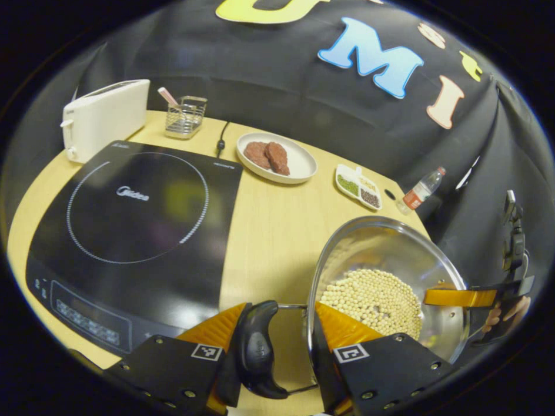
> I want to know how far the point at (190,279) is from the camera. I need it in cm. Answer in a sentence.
Looking through the camera, the point at (190,279) is about 15.9 cm away.
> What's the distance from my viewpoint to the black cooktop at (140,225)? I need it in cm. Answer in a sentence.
The scene depth at the black cooktop at (140,225) is 17.3 cm.
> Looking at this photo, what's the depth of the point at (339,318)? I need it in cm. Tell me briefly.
The point at (339,318) is at a depth of 9.7 cm.
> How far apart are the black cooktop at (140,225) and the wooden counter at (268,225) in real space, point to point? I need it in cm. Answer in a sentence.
A straight line from the black cooktop at (140,225) to the wooden counter at (268,225) would be 19.9 cm long.
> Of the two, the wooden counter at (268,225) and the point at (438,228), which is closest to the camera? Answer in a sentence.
Between the wooden counter at (268,225) and the point at (438,228), the lens is nearest to the wooden counter at (268,225).
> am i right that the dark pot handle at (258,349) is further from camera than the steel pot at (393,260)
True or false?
false
